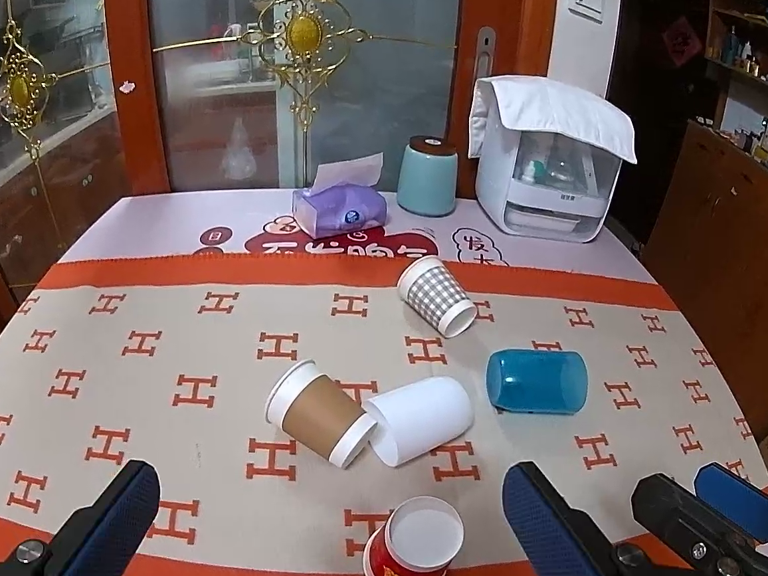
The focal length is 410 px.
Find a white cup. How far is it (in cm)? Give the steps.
Location: (421, 421)
Edges: (403, 386), (432, 449)
Span in the image = √((432 - 403)² + (449 - 386)²) = 69 px
Physical span ≈ 6.3 cm
Depth = focal length · physical span / span in the image = 410 · 6.3 / 69 = 37.4 cm
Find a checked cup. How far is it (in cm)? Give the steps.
Location: (436, 295)
Edges: (410, 264), (461, 332)
Span in the image = √((461 - 410)² + (332 - 264)²) = 85 px
Physical span ≈ 10.3 cm
Depth = focal length · physical span / span in the image = 410 · 10.3 / 85 = 49.7 cm
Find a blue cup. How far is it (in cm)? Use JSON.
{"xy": [537, 382], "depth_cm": 37.7}
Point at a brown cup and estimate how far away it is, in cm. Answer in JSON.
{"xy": [321, 414], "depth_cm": 33.8}
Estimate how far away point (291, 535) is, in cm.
31.6
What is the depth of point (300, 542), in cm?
31.2
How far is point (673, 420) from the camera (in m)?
0.39
